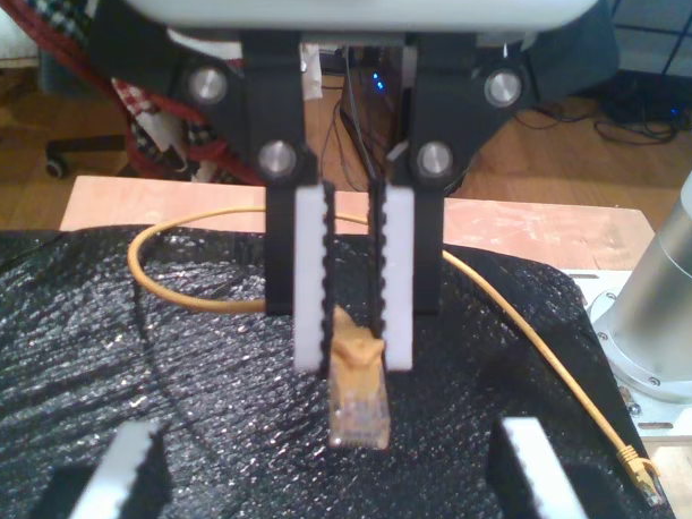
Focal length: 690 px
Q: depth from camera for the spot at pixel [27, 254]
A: 48.4 cm
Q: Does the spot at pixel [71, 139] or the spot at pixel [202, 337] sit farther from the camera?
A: the spot at pixel [71, 139]
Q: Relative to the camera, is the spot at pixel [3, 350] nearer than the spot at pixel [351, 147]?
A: yep
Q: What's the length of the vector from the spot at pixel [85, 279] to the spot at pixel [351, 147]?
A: 165.8 cm
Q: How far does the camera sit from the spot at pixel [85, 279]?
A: 47.4 cm
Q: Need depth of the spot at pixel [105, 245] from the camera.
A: 49.7 cm
